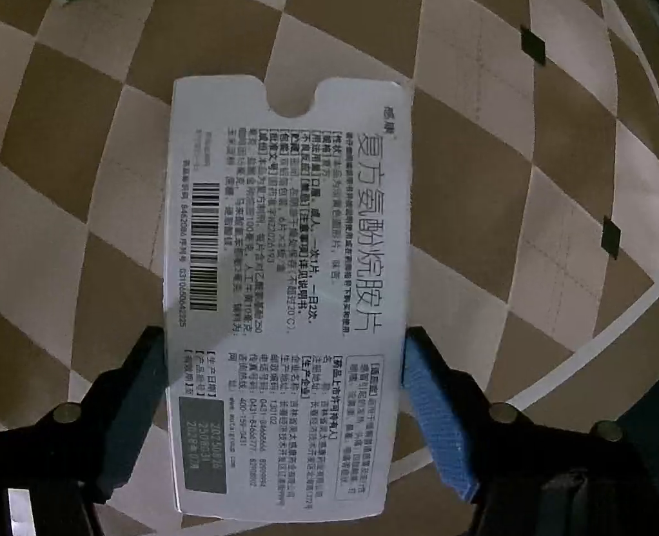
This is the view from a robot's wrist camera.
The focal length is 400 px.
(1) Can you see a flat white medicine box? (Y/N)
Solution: Y
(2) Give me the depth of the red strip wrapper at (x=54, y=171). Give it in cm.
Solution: red strip wrapper not visible
